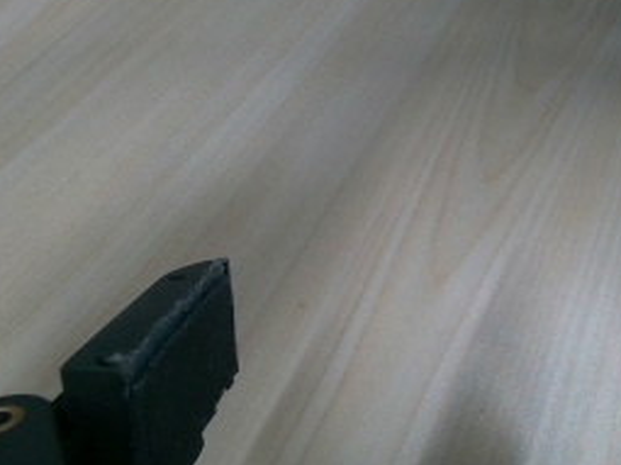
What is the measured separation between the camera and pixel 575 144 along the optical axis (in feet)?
0.548

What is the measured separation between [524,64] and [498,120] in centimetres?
3.2

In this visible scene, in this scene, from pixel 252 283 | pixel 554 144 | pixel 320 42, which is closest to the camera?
pixel 252 283

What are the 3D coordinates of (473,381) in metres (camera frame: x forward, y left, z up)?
(0.127, -0.041, -0.037)

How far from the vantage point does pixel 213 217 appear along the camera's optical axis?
15.0 centimetres

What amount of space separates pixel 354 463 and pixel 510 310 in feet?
0.188

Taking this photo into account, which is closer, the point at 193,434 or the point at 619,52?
the point at 193,434

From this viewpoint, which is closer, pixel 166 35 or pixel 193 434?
pixel 193 434

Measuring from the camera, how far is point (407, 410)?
0.405 feet

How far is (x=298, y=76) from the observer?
0.178 metres

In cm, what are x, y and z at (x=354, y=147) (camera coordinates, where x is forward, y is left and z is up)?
(16.4, -1.4, 2.6)

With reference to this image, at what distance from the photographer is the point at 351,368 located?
12.9cm

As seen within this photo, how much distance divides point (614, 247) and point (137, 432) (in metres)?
0.140

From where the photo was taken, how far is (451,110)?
17.3 centimetres

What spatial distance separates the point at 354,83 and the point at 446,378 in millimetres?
101

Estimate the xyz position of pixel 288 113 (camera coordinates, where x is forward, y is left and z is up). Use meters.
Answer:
(0.170, 0.006, 0.037)

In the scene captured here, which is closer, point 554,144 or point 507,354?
point 507,354

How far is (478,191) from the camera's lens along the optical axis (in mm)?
156

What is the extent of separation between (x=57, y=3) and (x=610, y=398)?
210 millimetres

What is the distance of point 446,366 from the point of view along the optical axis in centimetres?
12.9

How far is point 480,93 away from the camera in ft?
0.581

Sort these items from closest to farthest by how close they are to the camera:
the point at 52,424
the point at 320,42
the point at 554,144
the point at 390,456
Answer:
the point at 52,424 < the point at 390,456 < the point at 554,144 < the point at 320,42
